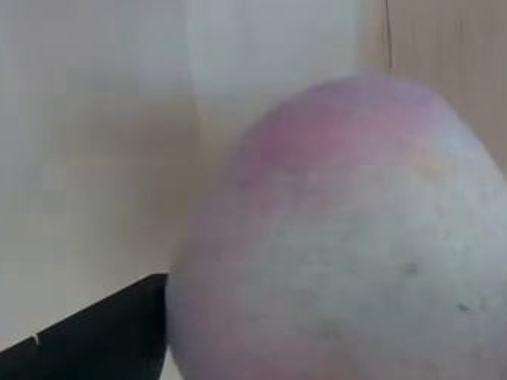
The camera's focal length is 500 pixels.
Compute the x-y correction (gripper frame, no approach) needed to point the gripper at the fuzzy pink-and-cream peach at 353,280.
Left by 0.3 centimetres; up by 2.0 centimetres
